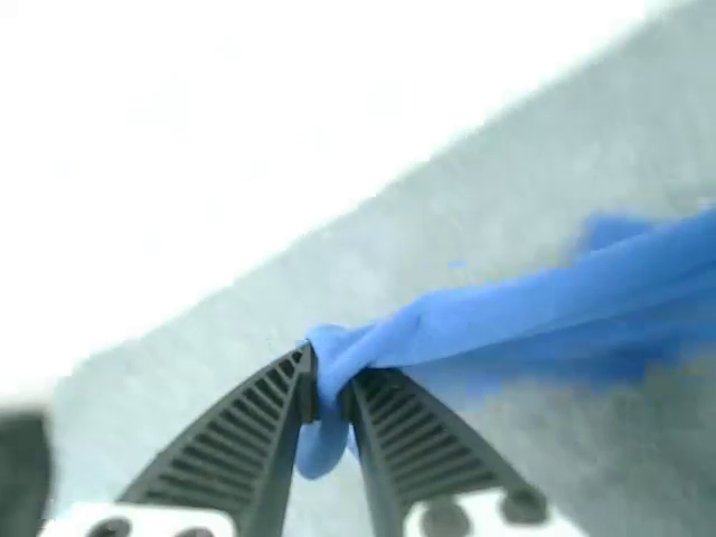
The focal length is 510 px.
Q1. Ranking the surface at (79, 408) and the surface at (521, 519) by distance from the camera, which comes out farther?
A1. the surface at (79, 408)

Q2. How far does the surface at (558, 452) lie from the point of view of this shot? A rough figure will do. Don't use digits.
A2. thirteen inches

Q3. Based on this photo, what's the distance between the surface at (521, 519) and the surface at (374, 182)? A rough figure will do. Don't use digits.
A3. sixteen inches

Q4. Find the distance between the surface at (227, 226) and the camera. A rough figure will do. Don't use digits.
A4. twenty-one inches

